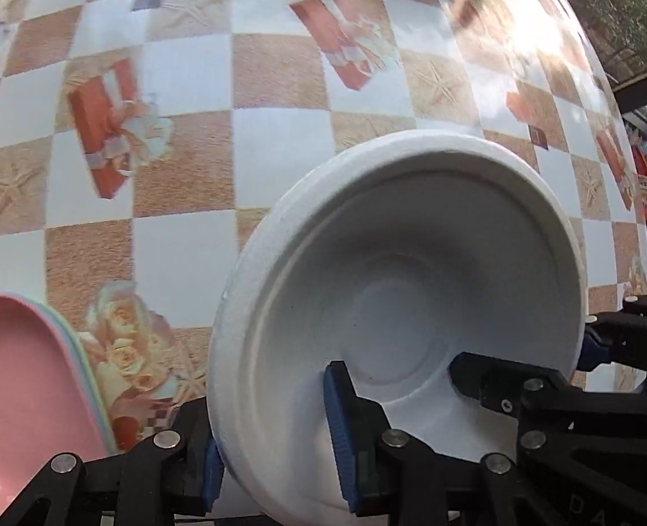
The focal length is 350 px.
Which would the camera see as farther away: the spot at pixel (467,337) or the spot at pixel (171,153)?
the spot at pixel (171,153)
the depth at the spot at pixel (317,347)?
12.4 cm
Is the spot at pixel (484,286) less than 20 cm out from the lens?
yes
What's the camera depth reading for the spot at pixel (31,74)?
16.2 cm
closer to camera: the spot at pixel (552,383) or the spot at pixel (11,335)?
the spot at pixel (552,383)
Length of the straight line joining the spot at pixel (31,74) and the spot at pixel (467,337)?
32.5 cm
